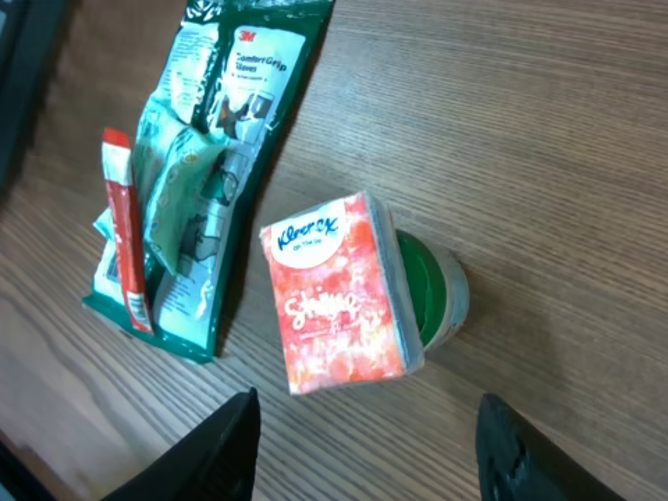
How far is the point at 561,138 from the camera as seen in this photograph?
244mm

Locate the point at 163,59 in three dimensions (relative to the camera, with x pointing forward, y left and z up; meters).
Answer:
(0.403, 0.148, 0.167)

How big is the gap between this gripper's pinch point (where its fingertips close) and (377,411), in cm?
20.0

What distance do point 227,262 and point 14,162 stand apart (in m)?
0.321

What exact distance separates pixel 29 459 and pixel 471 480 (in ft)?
1.364

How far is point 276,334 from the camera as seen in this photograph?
0.323m

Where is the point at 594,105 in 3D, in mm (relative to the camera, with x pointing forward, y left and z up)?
(238, -144, 80)

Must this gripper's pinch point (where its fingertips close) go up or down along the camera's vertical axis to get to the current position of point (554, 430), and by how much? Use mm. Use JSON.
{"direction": "down", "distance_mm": 63}

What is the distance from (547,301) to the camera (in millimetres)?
241

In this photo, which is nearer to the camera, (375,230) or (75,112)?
(375,230)

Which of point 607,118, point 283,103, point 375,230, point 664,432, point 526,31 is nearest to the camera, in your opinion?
point 375,230

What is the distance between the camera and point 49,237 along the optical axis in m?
0.456

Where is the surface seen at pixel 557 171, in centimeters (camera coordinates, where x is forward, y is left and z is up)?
(24.4, -12.5, 4.4)

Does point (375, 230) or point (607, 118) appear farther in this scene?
point (607, 118)

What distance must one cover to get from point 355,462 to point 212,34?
1.086 ft

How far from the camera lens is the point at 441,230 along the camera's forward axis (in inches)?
10.71

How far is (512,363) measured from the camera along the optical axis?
247 millimetres

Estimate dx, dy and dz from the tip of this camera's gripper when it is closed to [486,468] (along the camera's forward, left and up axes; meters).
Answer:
(-0.010, -0.022, -0.007)

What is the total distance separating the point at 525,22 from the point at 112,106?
360 mm

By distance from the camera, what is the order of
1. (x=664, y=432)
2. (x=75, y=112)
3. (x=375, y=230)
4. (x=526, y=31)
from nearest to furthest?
(x=375, y=230)
(x=664, y=432)
(x=526, y=31)
(x=75, y=112)

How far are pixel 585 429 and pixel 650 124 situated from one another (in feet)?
0.539

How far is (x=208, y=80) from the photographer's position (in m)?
0.355

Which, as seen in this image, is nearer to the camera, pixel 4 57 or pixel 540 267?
pixel 540 267

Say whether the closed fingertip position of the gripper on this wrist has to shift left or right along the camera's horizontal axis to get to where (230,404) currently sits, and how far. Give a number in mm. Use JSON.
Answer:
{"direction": "left", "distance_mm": 26}

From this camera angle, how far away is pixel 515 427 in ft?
0.239

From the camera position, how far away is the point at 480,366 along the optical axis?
0.255 m

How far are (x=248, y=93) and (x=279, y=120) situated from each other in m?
0.032
